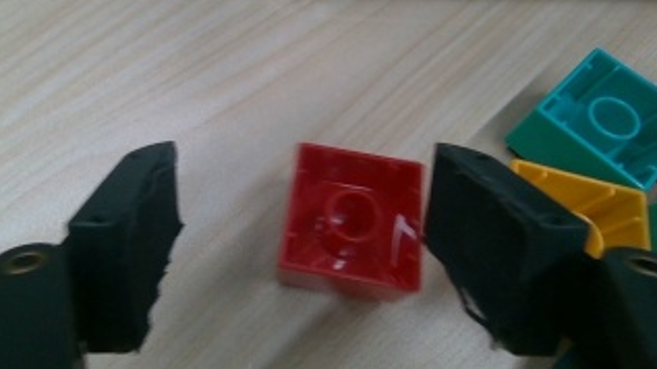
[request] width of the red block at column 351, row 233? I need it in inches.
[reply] 1.3
